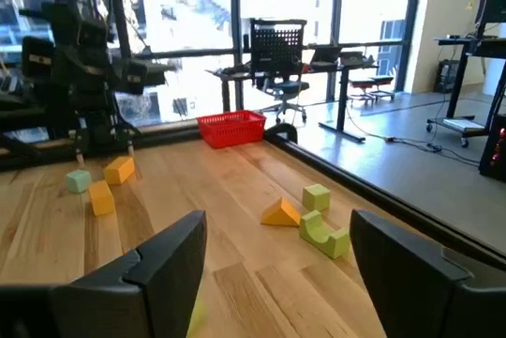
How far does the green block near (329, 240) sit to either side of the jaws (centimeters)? 8.1 centimetres to the right
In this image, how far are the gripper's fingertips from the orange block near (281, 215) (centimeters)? 32.1 centimetres
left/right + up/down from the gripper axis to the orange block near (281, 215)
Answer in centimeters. 2.9 centimetres to the right, 15.4 centimetres down
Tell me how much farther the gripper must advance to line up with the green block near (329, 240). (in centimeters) 21.5 centimetres
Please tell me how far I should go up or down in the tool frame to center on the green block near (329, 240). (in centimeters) 15.2 centimetres down
